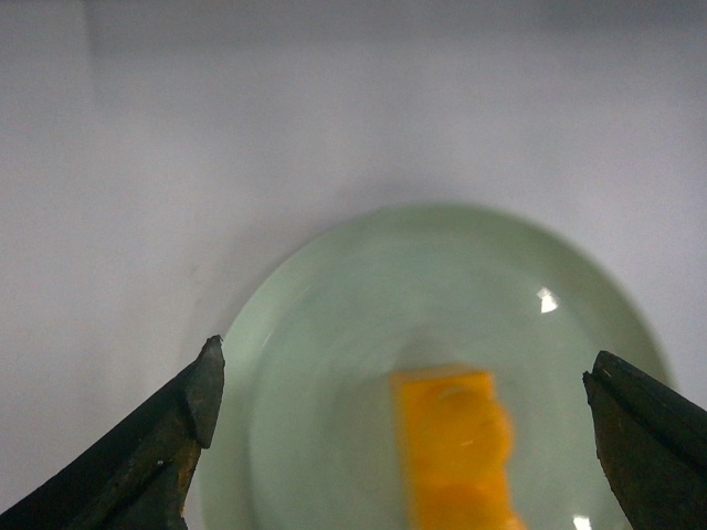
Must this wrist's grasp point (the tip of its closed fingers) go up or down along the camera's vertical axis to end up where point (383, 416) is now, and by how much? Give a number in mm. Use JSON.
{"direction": "down", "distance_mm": 35}

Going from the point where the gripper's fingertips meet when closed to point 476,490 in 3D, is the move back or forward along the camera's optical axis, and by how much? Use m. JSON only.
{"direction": "forward", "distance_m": 0.034}

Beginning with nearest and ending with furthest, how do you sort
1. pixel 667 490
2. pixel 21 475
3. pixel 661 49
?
pixel 667 490 < pixel 21 475 < pixel 661 49

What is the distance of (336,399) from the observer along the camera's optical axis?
180 mm

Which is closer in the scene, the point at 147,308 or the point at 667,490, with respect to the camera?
the point at 667,490

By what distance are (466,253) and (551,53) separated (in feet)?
0.379

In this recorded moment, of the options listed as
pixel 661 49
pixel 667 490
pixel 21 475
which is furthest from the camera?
pixel 661 49

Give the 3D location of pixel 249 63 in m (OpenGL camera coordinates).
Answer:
(-0.052, 0.098, -0.205)

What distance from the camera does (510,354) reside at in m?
0.189

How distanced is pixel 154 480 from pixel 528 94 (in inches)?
8.65

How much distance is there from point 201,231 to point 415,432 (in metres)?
0.119

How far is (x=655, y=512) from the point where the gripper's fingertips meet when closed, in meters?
0.053

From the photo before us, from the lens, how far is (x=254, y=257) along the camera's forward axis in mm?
188

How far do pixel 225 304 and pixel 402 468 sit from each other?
3.87 inches

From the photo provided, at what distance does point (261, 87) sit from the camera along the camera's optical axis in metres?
0.203

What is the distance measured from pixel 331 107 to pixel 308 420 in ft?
0.453

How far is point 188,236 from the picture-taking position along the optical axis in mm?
189

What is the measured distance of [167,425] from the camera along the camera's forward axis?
76 mm

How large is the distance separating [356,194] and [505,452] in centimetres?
11.8

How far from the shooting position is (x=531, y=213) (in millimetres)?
206

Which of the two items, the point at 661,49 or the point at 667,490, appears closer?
the point at 667,490

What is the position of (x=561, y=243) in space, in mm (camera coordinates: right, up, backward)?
(83, 13, -186)

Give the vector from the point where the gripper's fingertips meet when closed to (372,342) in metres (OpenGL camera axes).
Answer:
(-0.004, -0.006, -0.084)

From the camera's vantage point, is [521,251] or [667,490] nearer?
[667,490]

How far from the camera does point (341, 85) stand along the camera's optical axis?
206 millimetres

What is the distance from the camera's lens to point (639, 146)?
216 mm

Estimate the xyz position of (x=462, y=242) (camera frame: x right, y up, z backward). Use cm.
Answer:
(4.3, 1.4, -19.2)
